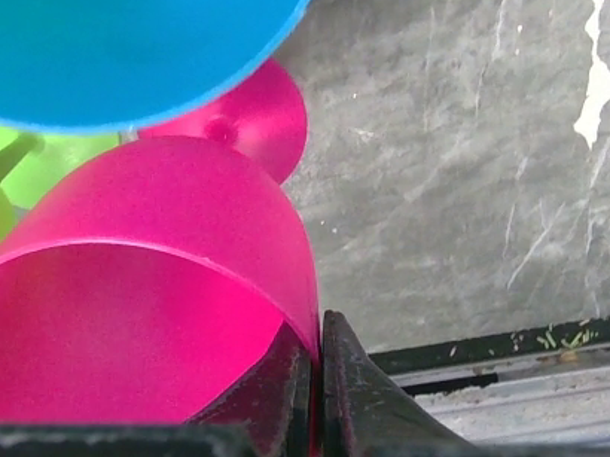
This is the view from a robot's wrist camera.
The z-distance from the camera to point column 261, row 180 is 14.5 centimeters.
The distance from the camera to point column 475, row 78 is 25.1 centimeters.
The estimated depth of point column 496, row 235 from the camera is 28.7 centimeters.
